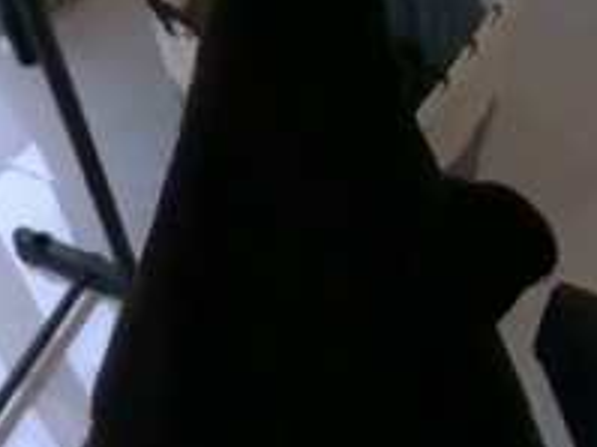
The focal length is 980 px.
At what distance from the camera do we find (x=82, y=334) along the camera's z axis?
1.130 m

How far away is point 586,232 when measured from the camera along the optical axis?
1149mm

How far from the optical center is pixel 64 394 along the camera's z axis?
42.80 inches

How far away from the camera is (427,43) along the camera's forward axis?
1.136m

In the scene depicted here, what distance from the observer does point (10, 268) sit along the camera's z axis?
3.841ft

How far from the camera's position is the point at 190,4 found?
1.056 meters

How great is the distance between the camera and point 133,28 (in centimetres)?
139.7

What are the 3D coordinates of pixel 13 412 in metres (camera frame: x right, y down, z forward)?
(-0.322, 0.214, 1.068)

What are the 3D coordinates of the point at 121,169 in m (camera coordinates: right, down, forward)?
(-0.228, -0.069, 1.259)

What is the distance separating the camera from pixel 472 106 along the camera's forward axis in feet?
2.887

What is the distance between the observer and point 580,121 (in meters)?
1.232
